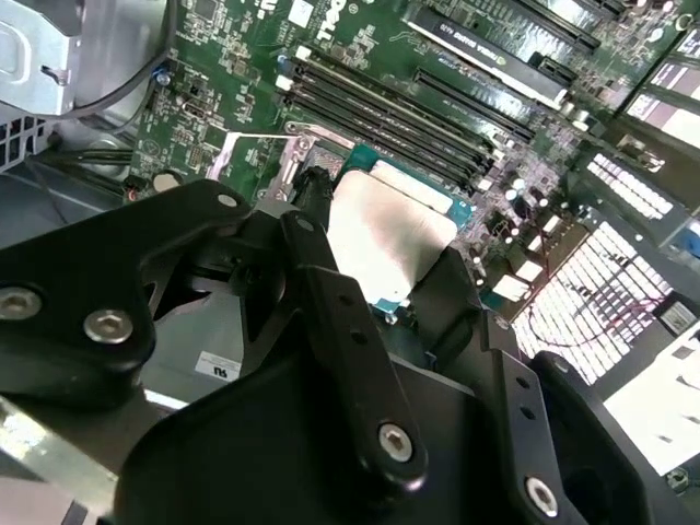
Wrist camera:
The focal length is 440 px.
Point column 58, row 217 — depth? A rough figure will do. Write numbers in words. thirty centimetres
Find the distance between point column 689, row 177 and the camera. A rough figure will do. Write numbers in words. twenty-one centimetres
Is it the case that point column 306, row 479 lies farther from the camera than point column 582, row 255? Answer yes or no. no
Camera distance of point column 148, row 86? A rough figure will do. Write numbers in words. twenty-eight centimetres
From the camera's point of view, which is nearer: point column 24, row 231 or point column 39, row 30? point column 39, row 30
Straight-line distance, point column 306, row 479 to point column 582, row 255? A rough figure will do. Write numbers in words. twenty-nine centimetres
Tell me how far it is between point column 39, row 30 and point column 24, row 231. A rough figure will do. Write numbers in words. fourteen centimetres
If you measured straight from point column 689, row 177 to point column 148, row 86 with a ruler, what would you get? A rough figure will do. Write numbers in words. thirty-two centimetres
